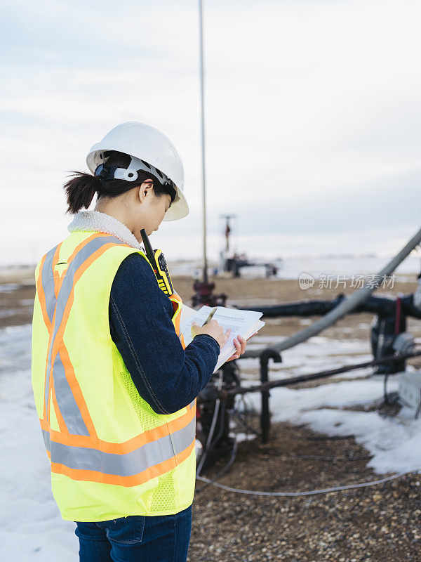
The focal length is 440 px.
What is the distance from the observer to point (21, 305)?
67.4 feet

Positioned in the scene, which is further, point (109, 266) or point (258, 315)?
point (258, 315)

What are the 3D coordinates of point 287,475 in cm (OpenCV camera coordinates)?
(67, 168, 385)

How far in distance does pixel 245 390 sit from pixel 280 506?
101cm

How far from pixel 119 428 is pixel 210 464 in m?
3.33

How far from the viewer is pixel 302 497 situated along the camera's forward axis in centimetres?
338

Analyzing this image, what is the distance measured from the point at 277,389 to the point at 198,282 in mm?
2942

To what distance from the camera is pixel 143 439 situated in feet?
4.24

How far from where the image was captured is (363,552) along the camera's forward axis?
2588 millimetres

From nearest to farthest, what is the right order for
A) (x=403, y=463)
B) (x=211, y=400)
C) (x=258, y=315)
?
(x=258, y=315)
(x=403, y=463)
(x=211, y=400)

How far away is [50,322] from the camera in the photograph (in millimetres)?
1383

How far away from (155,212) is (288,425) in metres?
4.23

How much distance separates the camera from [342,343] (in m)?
10.4

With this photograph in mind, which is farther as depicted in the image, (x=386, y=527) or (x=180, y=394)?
(x=386, y=527)

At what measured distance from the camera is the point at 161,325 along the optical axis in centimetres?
119

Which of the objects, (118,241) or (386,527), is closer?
(118,241)

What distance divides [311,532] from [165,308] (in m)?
2.39

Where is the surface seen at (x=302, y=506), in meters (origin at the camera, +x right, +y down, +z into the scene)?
(0.68, 1.65, 3.24)

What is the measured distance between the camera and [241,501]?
11.7 ft

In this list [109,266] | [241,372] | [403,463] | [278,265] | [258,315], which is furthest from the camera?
[278,265]

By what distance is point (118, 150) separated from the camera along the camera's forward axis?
142 centimetres

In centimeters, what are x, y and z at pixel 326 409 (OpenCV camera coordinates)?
(140, 155, 534)

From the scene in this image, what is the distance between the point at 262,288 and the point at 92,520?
84.1ft
